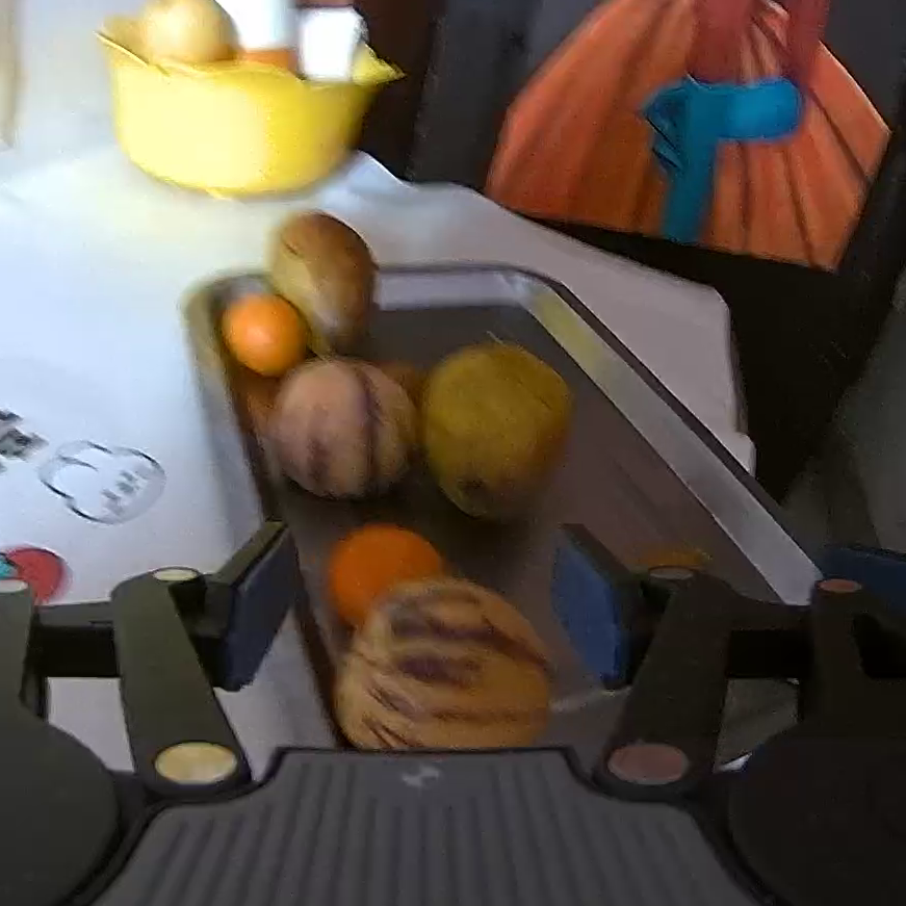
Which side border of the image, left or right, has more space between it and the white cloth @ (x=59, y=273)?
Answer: right
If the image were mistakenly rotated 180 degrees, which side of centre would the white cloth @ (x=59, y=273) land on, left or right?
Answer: right
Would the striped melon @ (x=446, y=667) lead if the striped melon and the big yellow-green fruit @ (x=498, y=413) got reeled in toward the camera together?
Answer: yes
